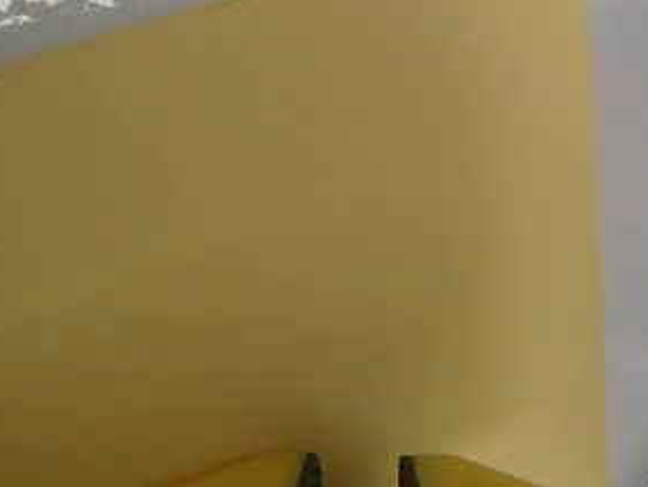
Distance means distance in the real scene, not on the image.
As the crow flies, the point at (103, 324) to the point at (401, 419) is 0.039 m.
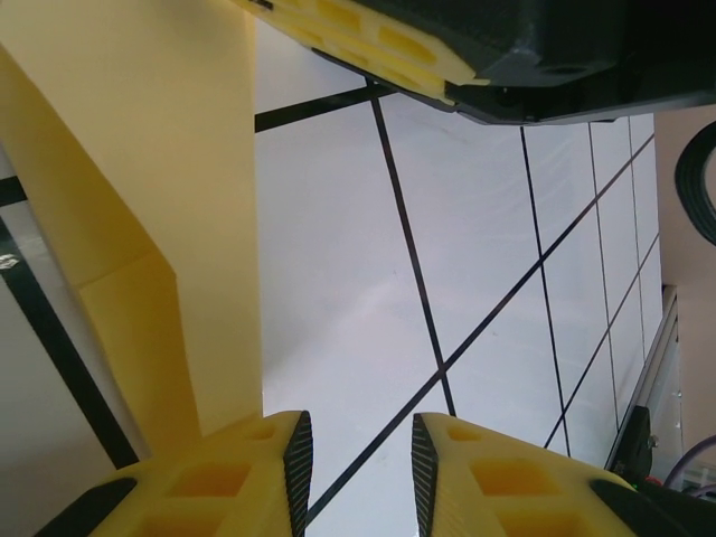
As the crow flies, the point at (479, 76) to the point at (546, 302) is 0.193 m.
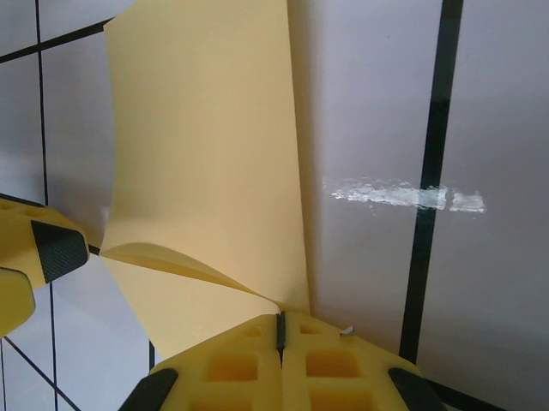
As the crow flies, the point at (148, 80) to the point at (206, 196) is 0.051 m.
